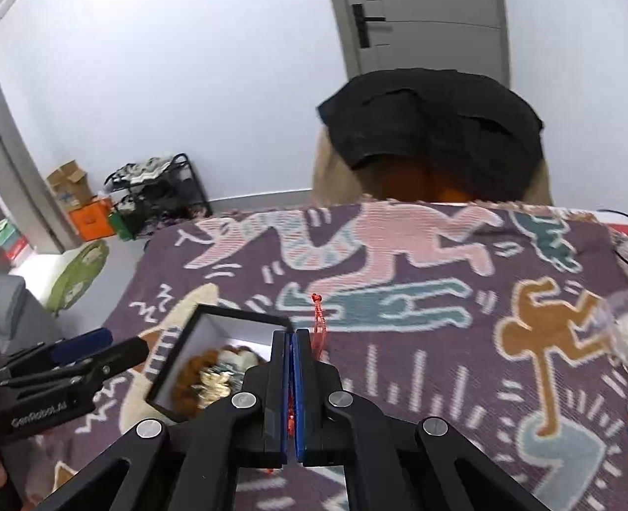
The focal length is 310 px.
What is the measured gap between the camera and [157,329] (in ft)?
1.137

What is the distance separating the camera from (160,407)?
0.711 ft

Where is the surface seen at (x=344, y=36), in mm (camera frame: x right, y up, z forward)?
(173, 1056, 1194)

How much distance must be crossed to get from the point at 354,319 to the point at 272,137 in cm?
153.0

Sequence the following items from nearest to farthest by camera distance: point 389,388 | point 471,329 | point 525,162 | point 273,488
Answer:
point 273,488, point 389,388, point 471,329, point 525,162

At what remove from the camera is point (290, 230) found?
1.436 feet

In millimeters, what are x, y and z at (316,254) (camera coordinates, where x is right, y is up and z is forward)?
(4, 1, 405)

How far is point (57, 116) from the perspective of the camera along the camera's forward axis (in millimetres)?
1484

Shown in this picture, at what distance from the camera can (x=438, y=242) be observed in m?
0.381

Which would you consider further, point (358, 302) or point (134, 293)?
point (134, 293)

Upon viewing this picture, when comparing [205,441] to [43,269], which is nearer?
[205,441]

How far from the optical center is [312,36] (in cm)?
122.0

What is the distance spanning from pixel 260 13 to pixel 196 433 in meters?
1.653

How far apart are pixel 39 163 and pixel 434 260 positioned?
2.947 metres

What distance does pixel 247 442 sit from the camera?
6.9 centimetres

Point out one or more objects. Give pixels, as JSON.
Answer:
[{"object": "red string bracelet", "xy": [318, 318]}]

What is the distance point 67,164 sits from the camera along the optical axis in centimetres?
178.1

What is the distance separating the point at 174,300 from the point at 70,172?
2.365m
